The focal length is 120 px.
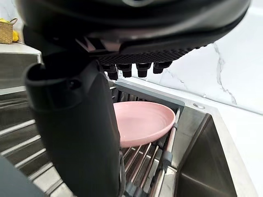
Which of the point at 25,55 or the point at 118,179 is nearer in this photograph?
the point at 118,179

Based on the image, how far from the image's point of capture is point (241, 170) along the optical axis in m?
0.149

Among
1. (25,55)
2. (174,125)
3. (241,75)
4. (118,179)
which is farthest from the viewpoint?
(25,55)

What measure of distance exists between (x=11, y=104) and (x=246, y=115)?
1.982 feet

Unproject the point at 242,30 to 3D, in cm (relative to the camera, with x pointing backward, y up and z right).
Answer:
(-35.2, 20.1, 31.3)

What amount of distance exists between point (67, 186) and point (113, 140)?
33mm

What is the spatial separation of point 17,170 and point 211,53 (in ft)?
1.649

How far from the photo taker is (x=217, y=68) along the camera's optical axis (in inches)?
15.65

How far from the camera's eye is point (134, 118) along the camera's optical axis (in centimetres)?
27.9

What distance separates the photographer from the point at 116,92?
0.382 meters

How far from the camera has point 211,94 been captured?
1.383 ft

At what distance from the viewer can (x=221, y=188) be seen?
0.454ft

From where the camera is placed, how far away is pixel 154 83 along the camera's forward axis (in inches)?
19.49

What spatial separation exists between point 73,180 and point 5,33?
3.239 feet

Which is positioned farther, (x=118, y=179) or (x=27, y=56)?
(x=27, y=56)

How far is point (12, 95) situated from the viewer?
21.8 centimetres

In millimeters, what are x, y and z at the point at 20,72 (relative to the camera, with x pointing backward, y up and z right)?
(-536, 122, -493)

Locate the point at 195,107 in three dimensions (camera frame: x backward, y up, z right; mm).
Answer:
(-320, -18, 158)

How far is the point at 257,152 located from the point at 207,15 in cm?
30.8

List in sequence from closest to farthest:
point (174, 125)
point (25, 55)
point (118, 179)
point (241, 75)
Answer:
point (118, 179)
point (174, 125)
point (241, 75)
point (25, 55)

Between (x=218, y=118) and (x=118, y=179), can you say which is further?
(x=218, y=118)

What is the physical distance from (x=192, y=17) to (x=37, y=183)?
0.276 meters

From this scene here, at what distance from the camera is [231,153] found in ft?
0.577
